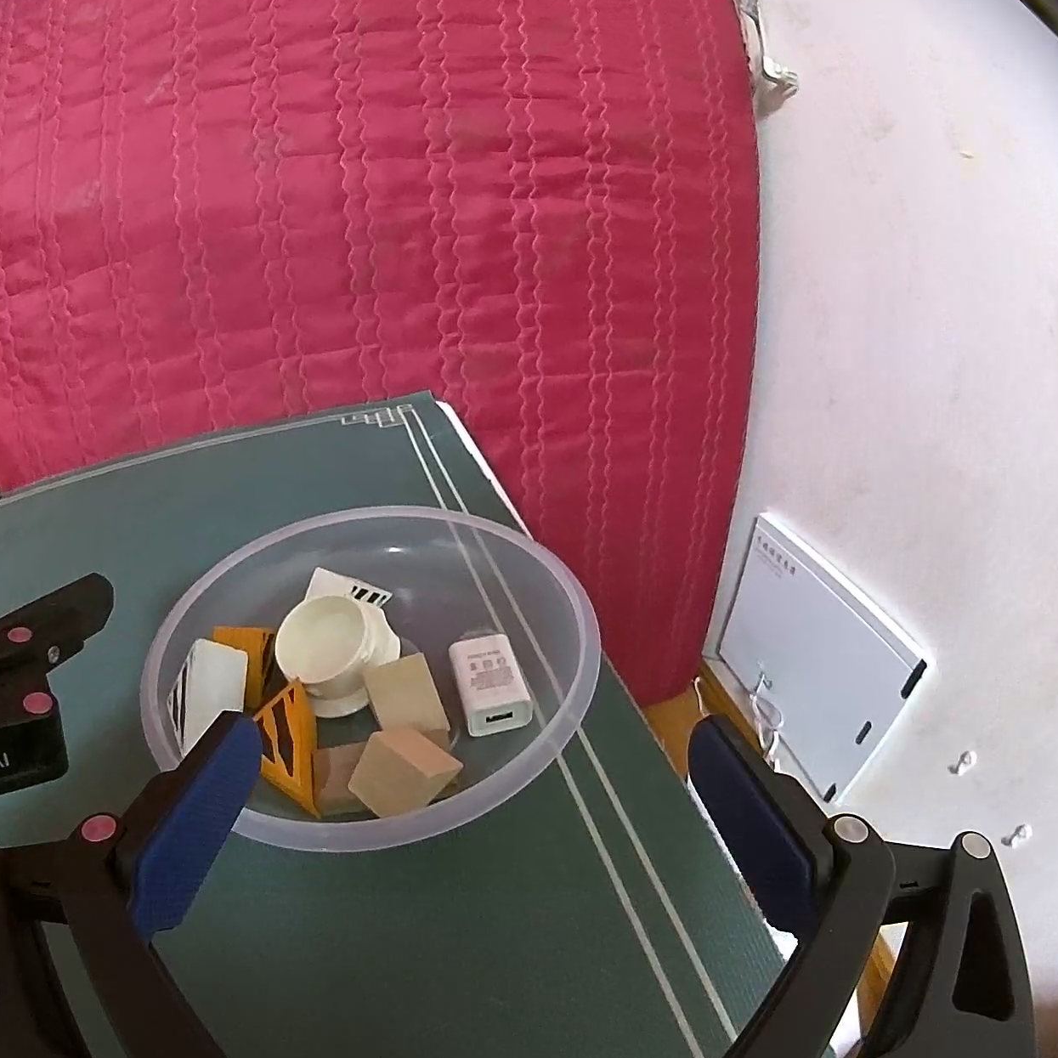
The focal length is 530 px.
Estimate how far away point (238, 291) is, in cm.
50.7
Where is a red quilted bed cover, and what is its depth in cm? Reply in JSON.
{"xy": [302, 245], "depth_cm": 49.6}
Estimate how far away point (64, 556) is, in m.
0.379
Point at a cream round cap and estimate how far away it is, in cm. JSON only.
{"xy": [327, 640], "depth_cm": 24.0}
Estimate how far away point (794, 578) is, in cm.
73.0
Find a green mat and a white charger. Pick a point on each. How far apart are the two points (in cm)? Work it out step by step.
Green mat: at (429, 925), depth ≈ 16.1 cm
White charger: at (493, 682), depth ≈ 23.0 cm
Gap across the image ≈ 8.5 cm
Depth gap = 23.0 − 16.1 = 6.9 cm
Distance = √(gap across the image² + depth gap²) = √(8.5² + 6.9²) = 10.9 cm
